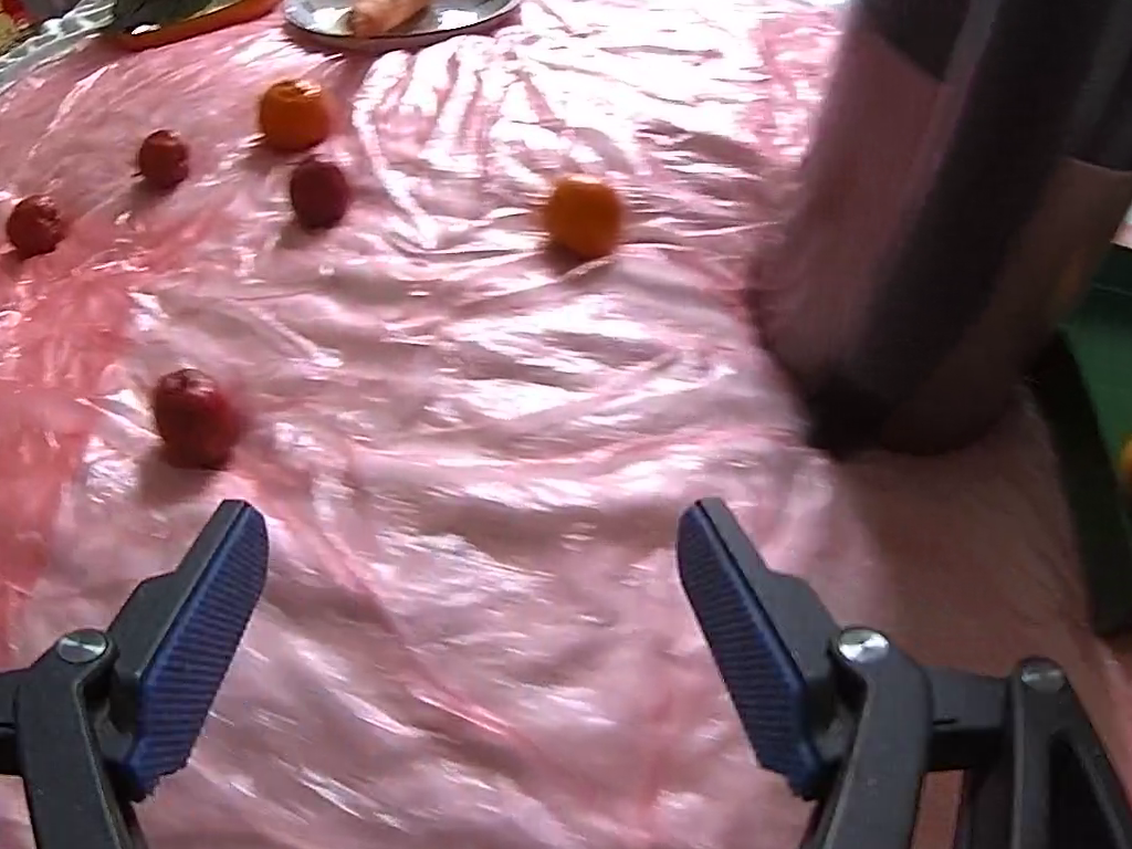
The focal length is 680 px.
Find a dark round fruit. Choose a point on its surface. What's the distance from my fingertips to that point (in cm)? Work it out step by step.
Where the fingertips would meet: pixel (478, 515), depth ≈ 12.9 cm
Dark round fruit: pixel (315, 187), depth ≈ 31.1 cm
Forward = object depth - fingertip depth = 31.1 - 12.9 = 18.2 cm
Right of the fingertips ≈ -7.5 cm
Down from the fingertips ≈ -10.3 cm
Distance = √(forward² + right² + down²) = √(18.2² + (-7.5)² + (-10.3)²) = 22.2 cm
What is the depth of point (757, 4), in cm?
49.3
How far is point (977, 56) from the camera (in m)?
0.100
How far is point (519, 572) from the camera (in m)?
0.187
